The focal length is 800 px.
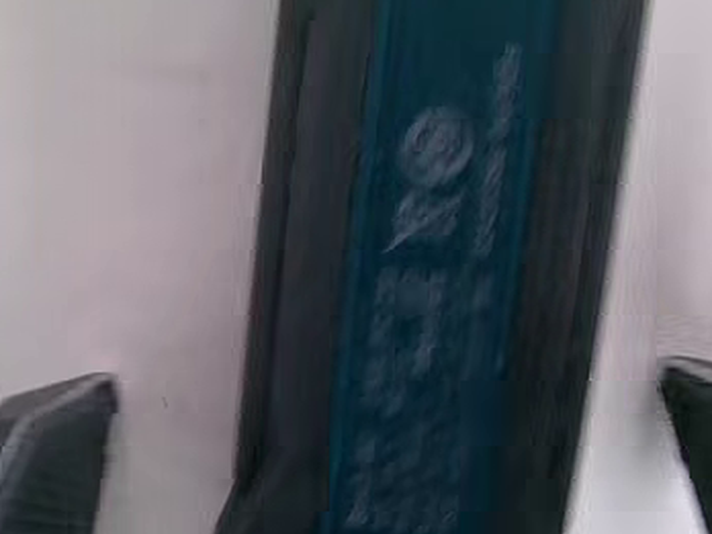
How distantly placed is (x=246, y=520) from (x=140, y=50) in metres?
0.055

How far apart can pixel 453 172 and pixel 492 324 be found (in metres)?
0.014

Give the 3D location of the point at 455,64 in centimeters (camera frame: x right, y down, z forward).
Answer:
(0.9, -1.7, 7.2)

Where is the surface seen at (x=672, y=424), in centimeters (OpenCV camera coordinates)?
(3.7, 1.9, 9.4)

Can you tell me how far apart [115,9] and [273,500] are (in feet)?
0.194

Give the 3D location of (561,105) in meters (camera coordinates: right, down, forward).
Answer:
(0.018, -0.014, 0.074)

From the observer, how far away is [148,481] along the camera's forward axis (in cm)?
9.8

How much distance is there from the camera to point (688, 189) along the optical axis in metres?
0.102

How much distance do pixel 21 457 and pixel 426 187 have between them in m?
0.043

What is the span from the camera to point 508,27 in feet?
0.236

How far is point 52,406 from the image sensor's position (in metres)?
0.080

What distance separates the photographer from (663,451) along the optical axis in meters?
0.103

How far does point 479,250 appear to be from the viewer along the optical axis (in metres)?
0.071

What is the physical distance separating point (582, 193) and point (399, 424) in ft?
0.090

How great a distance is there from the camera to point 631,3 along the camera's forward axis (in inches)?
3.06

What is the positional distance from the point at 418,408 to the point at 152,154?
0.152ft

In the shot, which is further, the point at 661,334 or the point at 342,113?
the point at 661,334

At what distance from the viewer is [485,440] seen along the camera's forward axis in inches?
2.90

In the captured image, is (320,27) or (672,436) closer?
(320,27)

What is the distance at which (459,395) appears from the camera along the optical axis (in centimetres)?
7.3
